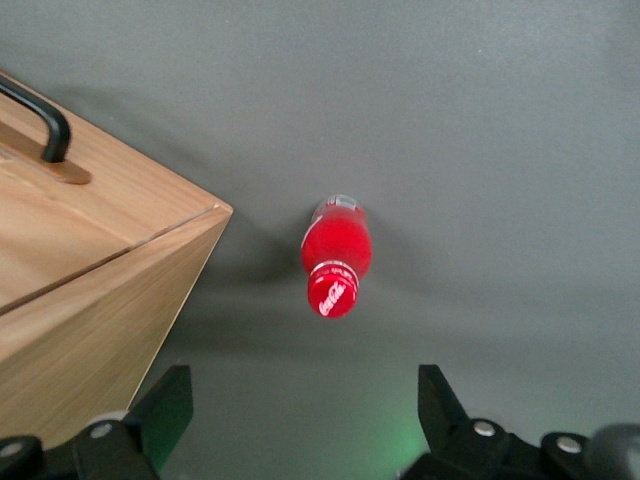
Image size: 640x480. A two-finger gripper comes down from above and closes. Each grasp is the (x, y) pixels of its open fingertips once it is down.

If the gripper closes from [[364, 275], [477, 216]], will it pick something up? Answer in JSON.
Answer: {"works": false, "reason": "finger_hits_object"}

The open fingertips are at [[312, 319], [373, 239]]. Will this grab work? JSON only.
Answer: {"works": true}

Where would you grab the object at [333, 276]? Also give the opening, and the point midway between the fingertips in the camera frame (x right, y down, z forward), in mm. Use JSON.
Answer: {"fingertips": [[292, 275], [375, 277]], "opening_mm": 49, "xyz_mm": [5, 22, 231]}

